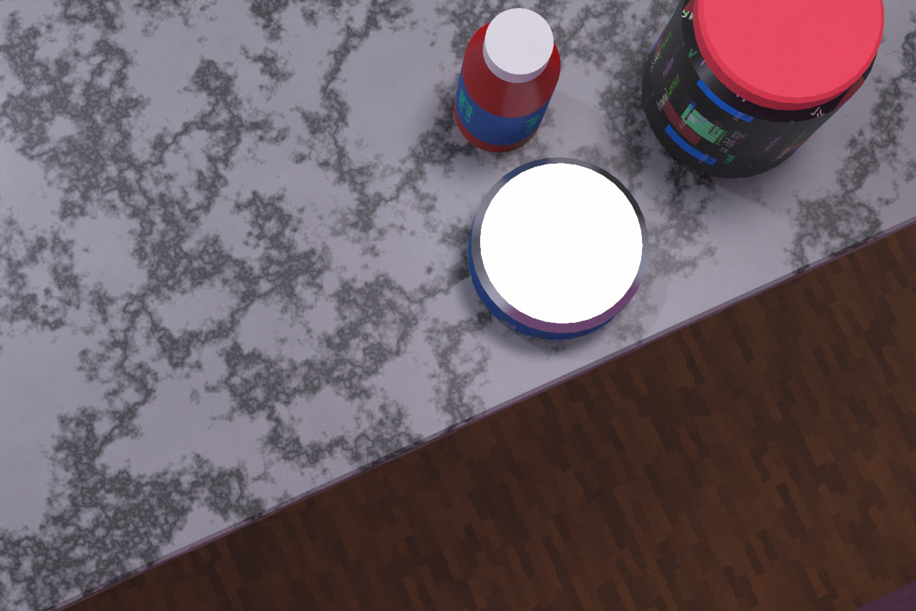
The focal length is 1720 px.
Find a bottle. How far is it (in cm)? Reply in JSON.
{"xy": [507, 81], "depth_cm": 75.9}
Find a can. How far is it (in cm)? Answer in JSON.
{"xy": [557, 248], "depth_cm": 81.2}
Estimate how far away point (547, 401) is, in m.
1.61
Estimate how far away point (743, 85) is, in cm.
73.1
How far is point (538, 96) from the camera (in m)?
0.78
